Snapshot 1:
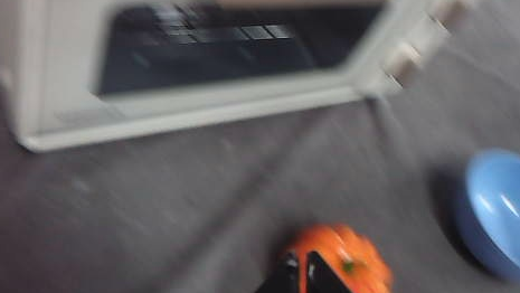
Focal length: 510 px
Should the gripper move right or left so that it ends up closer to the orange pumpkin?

right

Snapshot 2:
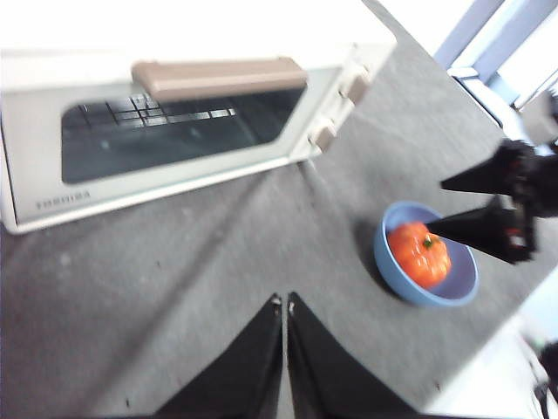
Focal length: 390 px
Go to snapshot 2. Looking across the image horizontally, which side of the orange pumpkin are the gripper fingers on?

left

